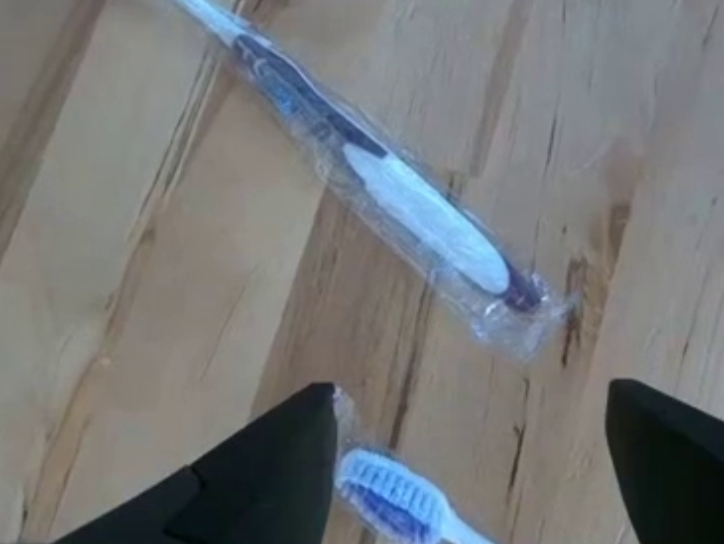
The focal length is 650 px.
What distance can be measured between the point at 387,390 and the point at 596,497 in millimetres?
63

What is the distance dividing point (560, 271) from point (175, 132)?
0.402 feet

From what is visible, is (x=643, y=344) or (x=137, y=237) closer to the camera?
(x=643, y=344)

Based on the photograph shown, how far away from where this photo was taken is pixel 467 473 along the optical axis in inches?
6.67

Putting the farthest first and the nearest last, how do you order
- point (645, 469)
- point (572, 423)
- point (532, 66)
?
point (532, 66) > point (572, 423) > point (645, 469)

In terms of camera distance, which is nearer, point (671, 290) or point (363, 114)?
point (671, 290)

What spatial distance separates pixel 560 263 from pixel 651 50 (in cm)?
7.2

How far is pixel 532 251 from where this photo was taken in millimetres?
180

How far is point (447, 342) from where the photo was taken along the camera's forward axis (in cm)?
17.8

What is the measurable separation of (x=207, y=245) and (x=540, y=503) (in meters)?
0.12

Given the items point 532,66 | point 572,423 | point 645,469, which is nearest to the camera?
point 645,469

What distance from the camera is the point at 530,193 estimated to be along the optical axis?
18.4 cm

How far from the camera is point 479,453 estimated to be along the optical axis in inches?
6.70

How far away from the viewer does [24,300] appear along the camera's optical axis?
0.650 feet

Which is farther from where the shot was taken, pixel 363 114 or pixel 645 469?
pixel 363 114

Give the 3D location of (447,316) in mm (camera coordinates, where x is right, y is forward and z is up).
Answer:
(24, 179, -13)

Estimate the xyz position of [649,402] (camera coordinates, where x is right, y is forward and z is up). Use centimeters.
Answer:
(4.2, 9.0, -1.9)

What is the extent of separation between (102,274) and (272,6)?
98 millimetres

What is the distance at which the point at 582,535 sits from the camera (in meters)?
0.16

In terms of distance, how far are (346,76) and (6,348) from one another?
128 mm

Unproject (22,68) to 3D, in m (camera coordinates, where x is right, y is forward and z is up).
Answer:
(-0.106, 0.215, 0.064)

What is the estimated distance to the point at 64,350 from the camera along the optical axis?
0.19 meters

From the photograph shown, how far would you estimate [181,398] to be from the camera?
0.18 m
